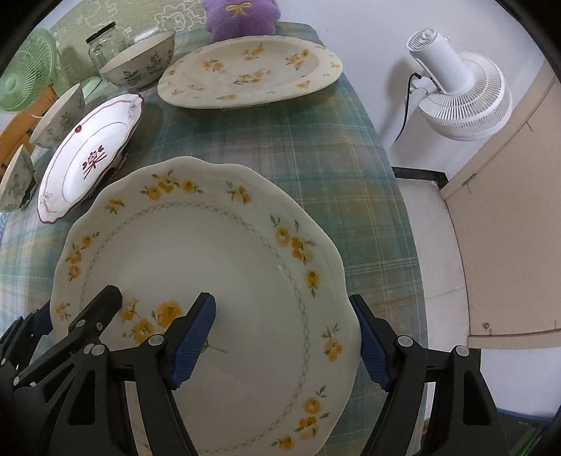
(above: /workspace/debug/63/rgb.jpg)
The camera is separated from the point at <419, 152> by 78.4 centimeters.
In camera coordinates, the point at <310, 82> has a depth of 15.0 centimeters.
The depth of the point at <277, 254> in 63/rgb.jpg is 11.9 centimeters.
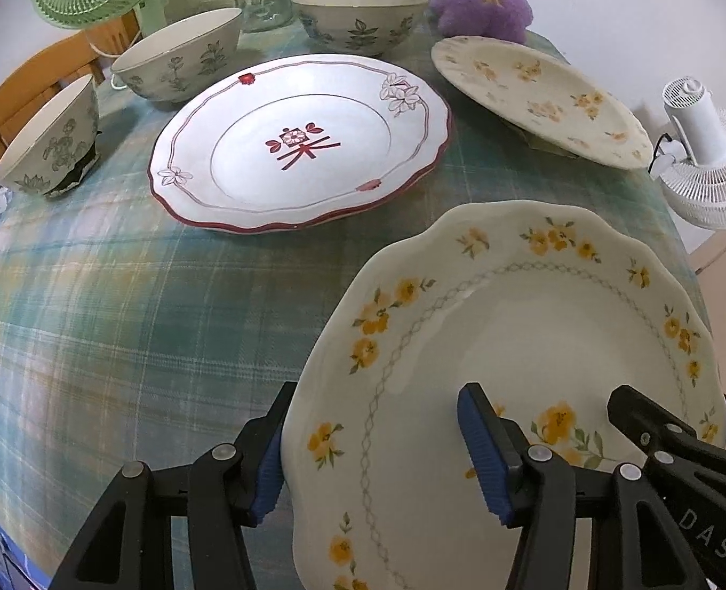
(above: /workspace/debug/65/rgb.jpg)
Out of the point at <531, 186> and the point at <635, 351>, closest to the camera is the point at <635, 351>.
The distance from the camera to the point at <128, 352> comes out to 13.5 centimeters.
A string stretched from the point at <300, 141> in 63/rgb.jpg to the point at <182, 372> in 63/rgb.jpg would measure 17.6 centimeters.
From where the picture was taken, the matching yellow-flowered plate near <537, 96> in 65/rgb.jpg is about 23.4 centimeters away.
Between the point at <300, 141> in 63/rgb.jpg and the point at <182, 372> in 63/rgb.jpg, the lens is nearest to the point at <182, 372> in 63/rgb.jpg.
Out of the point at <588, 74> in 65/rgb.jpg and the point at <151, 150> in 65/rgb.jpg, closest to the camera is the point at <151, 150> in 65/rgb.jpg.
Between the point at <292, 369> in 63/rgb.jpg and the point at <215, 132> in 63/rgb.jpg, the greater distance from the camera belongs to the point at <215, 132> in 63/rgb.jpg.
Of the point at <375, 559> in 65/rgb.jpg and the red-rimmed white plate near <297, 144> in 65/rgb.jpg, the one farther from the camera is the red-rimmed white plate near <297, 144> in 65/rgb.jpg.
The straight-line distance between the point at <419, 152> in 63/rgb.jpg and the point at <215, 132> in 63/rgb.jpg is 98.6 centimeters.
